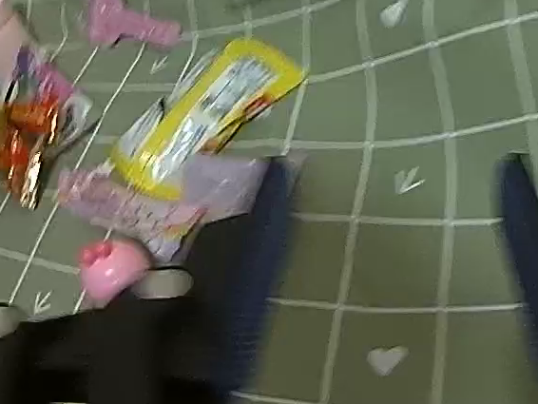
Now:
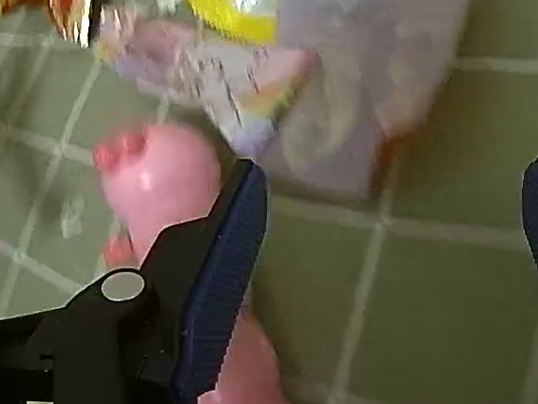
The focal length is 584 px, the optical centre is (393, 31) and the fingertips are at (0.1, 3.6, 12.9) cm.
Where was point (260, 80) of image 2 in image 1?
[173, 221]
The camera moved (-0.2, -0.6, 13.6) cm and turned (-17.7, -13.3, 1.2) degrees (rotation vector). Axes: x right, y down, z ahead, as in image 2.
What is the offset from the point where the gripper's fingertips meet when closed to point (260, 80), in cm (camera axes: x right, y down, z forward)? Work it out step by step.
Same point in image 1: (173, 221)
Lens distortion: too large to triangulate
Estimated depth ≈ 17.4 cm
Right of the camera = (x − centre x) × depth / focal length = (260 − 393) × 17.4 / 584 = -4.0 cm
Down from the camera = (y − centre y) × depth / focal length = (80 − 31) × 17.4 / 584 = 1.5 cm
Offset = (right, down, depth) − fingertips = (-4.0, 1.5, 17.4) − (0.1, 3.6, 12.9) = (-4.1, -2.1, 4.5) cm
Between the fingers? no
